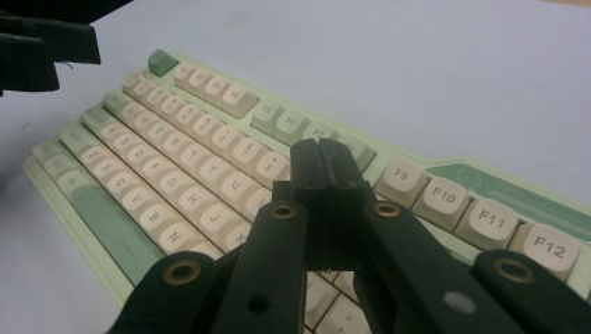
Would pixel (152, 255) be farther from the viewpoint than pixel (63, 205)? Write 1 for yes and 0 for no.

0

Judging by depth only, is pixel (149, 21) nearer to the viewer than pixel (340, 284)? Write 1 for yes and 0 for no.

0

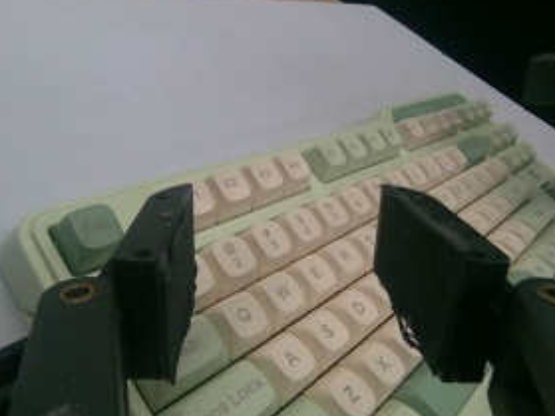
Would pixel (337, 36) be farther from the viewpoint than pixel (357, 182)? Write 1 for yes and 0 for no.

1

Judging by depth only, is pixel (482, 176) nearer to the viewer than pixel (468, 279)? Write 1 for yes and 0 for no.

0

